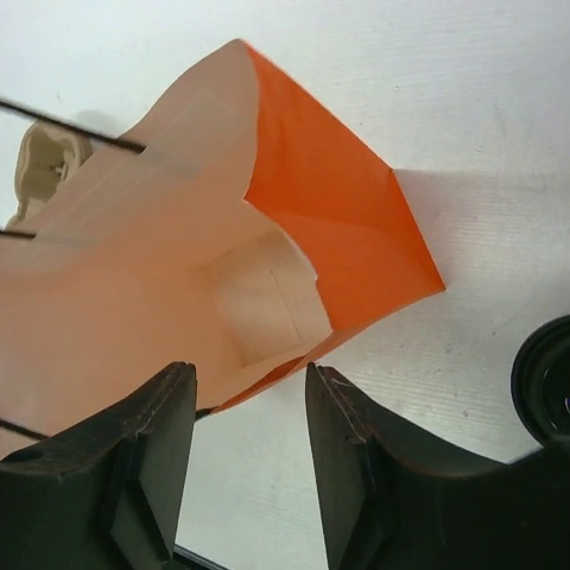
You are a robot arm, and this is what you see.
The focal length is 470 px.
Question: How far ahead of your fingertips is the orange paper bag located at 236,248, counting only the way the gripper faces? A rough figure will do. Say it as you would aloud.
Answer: twenty-three centimetres

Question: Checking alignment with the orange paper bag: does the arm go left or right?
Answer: left

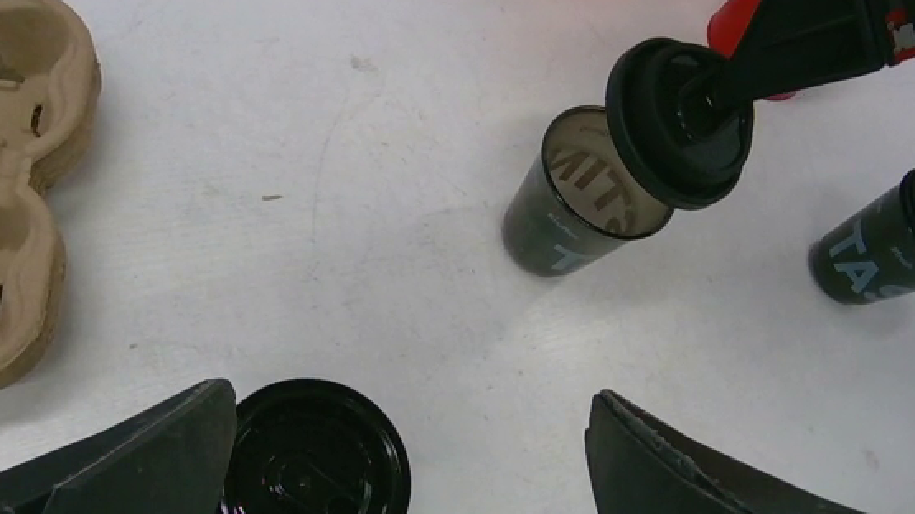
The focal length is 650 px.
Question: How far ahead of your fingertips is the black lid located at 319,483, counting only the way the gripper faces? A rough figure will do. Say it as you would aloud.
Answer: five centimetres

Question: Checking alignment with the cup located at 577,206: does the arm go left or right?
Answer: right

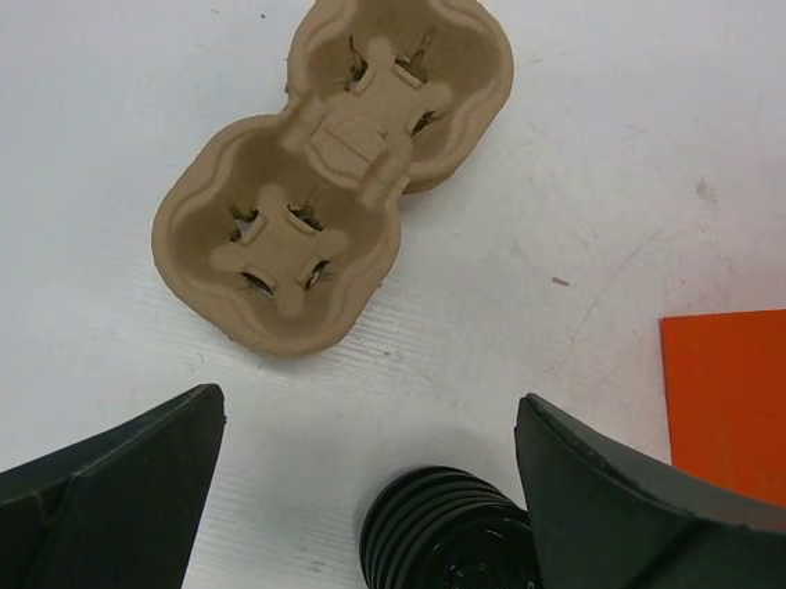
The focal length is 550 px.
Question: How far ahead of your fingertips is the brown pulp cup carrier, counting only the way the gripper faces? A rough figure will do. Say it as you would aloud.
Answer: fifteen centimetres

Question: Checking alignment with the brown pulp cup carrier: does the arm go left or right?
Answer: left

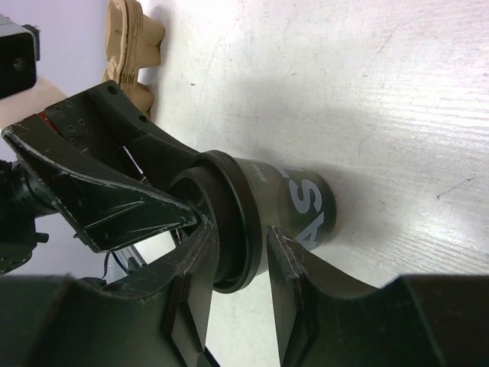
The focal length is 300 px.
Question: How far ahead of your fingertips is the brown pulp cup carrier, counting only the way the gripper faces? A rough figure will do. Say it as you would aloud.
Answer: thirty-five centimetres

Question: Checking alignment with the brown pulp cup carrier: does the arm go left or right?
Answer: left

